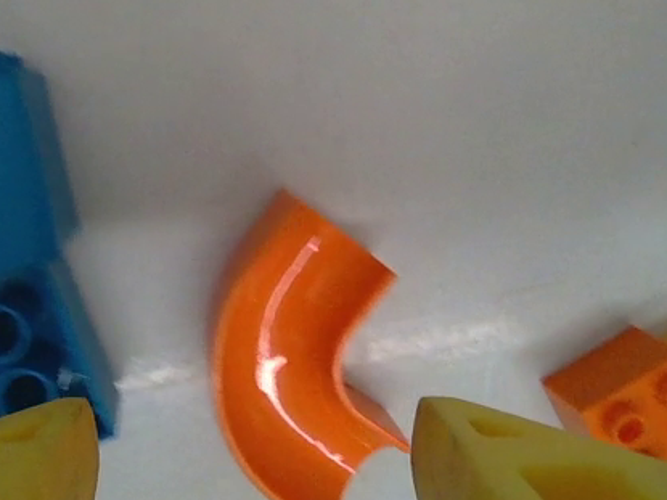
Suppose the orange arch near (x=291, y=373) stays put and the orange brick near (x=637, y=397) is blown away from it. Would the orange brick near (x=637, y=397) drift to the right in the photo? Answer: yes
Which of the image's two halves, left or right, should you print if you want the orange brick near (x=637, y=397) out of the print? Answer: left
